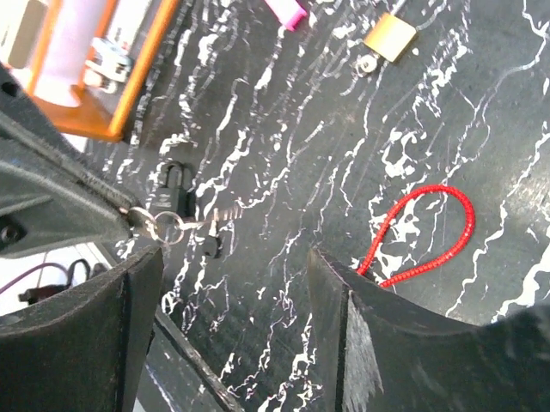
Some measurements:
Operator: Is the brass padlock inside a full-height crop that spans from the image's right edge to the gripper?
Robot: Yes.
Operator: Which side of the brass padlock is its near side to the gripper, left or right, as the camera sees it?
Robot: Left.
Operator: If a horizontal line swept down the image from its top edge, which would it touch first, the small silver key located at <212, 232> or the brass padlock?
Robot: The brass padlock.
